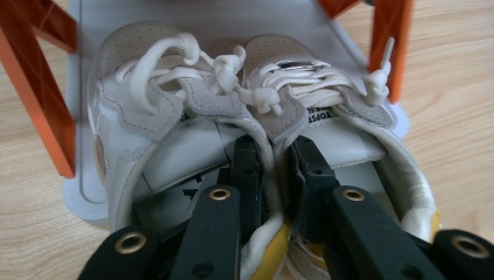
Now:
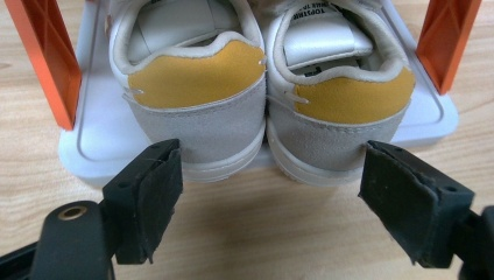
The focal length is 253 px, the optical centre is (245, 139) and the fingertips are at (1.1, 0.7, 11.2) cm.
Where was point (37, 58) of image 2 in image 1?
[39, 118]
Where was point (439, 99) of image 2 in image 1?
[392, 108]
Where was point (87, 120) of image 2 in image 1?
[86, 166]
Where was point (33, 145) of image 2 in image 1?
[35, 195]
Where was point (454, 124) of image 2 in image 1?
[407, 126]
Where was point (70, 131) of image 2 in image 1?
[72, 178]
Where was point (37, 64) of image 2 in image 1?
[39, 122]
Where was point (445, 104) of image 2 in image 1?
[397, 111]
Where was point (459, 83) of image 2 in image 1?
[406, 91]
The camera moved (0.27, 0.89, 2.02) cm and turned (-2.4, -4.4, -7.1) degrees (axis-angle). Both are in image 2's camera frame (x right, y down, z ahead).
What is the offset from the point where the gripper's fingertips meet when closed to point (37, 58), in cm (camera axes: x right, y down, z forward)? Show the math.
In image 1: (39, 118)
Lens distortion: small
Without the rotation = (39, 118) rotated by (2.4, 4.4, 7.1) degrees = (73, 86)
Shift in x = 73 − 37 = 36 px
Pixels from centre = 73 − 245 = -172 px
Depth = (focal length × move right − pixels from centre × move ahead) ÷ shift = (253 × 0.27 − (-172) × 2.02) ÷ 36 = (68.31 − (-347.44)) ÷ 36 = 415.75 ÷ 36 = 11.5 cm
Right of the camera = (x − centre x) × depth ÷ focal length = (37 − 245) × 11.5 ÷ 253 = -9.5 cm
Down from the camera = (y − centre y) × depth ÷ focal length = (58 − 139) × 11.5 ÷ 253 = -3.7 cm
Offset = (right, down, depth) − fingertips = (-9.5, -3.7, 11.5) − (1.1, 0.7, 11.2) = (-10.6, -4.4, 0.3) cm
Is that point where the fingertips would close? no
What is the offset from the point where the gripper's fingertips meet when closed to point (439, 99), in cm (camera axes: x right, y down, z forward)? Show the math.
In image 1: (392, 108)
Lens distortion: small
Without the rotation = (392, 108) rotated by (2.4, 4.4, 7.1) degrees = (424, 116)
Shift in y = 116 − 99 = 17 px
Pixels from centre = 116 − 139 = -23 px
Depth = (focal length × move down − pixels from centre × move ahead) ÷ shift = (253 × 0.89 − (-23) × 2.02) ÷ 17 = (225.17 − (-46.46)) ÷ 17 = 271.63 ÷ 17 = 16.0 cm
Right of the camera = (x − centre x) × depth ÷ focal length = (439 − 245) × 16.0 ÷ 253 = 12.3 cm
Down from the camera = (y − centre y) × depth ÷ focal length = (99 − 139) × 16.0 ÷ 253 = -2.5 cm
Offset = (right, down, depth) − fingertips = (12.3, -2.5, 16.0) − (1.1, 0.7, 11.2) = (11.2, -3.2, 4.8) cm
Is that point where the fingertips would close? no
